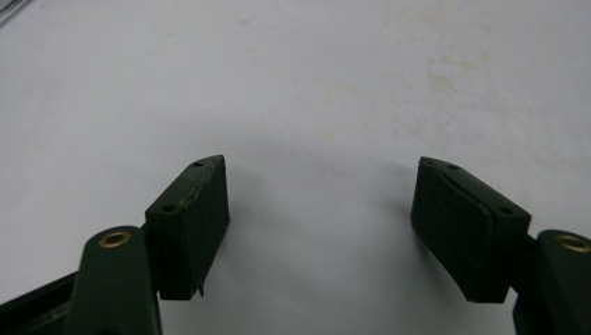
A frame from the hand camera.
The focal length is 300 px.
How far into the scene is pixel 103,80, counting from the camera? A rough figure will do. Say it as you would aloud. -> fourteen centimetres
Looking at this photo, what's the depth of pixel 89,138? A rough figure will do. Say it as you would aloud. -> twelve centimetres
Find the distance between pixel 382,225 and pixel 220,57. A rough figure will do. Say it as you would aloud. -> eleven centimetres
